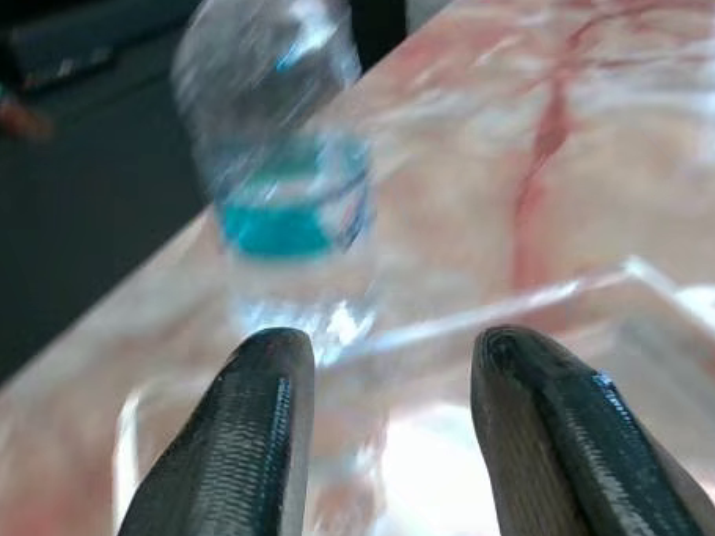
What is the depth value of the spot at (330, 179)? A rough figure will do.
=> Roughly 0.20 metres
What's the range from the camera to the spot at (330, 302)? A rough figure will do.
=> Roughly 0.22 metres
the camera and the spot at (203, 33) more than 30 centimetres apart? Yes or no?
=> No
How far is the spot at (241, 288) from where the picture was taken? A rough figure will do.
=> Roughly 0.21 metres
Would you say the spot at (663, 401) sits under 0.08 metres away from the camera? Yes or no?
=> No
